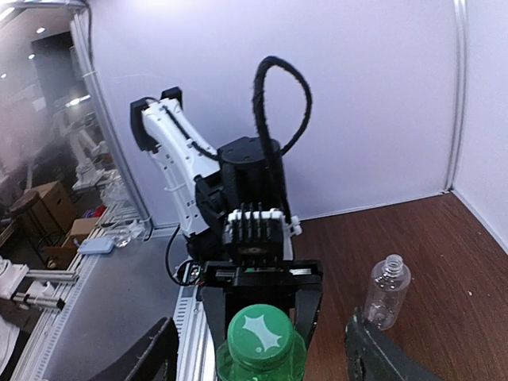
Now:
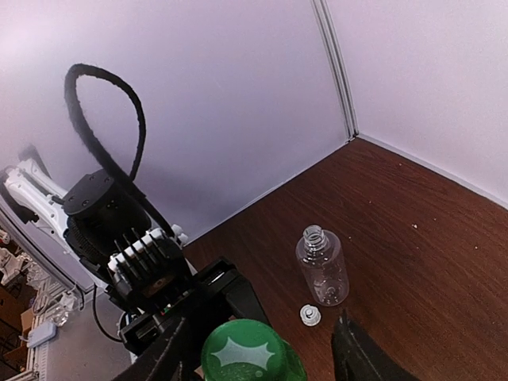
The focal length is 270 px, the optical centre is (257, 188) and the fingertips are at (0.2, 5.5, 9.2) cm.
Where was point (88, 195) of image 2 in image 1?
[250, 153]
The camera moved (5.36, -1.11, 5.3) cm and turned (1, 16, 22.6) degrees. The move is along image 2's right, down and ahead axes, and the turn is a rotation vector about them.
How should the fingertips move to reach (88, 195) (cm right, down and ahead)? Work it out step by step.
In image 1: (250, 153)
Lens distortion: too large to triangulate
Depth ≈ 18.1 cm
Right of the camera ≈ -13.1 cm
Down from the camera ≈ 0.5 cm
From the fingertips = (right, down, depth) - fingertips = (-13.1, 0.5, 18.1) - (0.2, 5.5, 9.2) = (-13.3, -5.0, 8.9) cm
Would the fingertips close on that exact spot? no
